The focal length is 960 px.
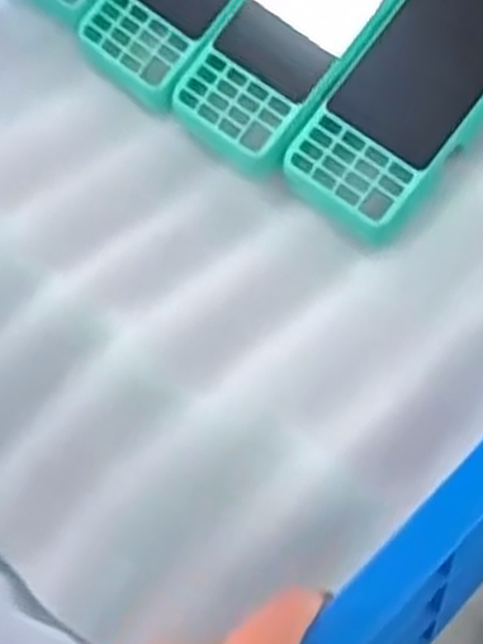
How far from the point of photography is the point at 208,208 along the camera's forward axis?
535 mm

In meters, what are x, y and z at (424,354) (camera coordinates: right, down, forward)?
(0.091, 0.016, 0.473)

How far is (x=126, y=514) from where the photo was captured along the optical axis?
18.16 inches

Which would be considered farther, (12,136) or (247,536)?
(12,136)

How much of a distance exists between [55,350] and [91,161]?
0.12 metres

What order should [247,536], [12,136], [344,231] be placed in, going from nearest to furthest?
[247,536], [344,231], [12,136]

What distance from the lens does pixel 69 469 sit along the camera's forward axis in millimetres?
480

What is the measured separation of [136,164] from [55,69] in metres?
0.09

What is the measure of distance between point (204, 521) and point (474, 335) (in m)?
0.16

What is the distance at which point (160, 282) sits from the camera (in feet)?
1.68

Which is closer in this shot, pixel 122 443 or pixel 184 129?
pixel 122 443

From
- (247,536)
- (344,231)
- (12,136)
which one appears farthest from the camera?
(12,136)

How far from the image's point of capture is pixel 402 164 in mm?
500

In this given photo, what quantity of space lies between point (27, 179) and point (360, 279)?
19.3 centimetres

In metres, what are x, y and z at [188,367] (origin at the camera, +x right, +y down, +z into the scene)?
(-0.025, 0.023, 0.485)

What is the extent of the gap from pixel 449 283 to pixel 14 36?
0.31 m

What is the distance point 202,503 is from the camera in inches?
18.04

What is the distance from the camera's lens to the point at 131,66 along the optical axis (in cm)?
57.4

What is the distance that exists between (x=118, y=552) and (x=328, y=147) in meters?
0.23

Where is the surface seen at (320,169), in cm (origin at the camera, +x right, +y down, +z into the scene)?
(4.3, -8.0, 51.6)

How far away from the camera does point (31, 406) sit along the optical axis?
1.627ft

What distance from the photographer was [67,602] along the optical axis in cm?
45.4

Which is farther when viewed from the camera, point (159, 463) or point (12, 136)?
point (12, 136)
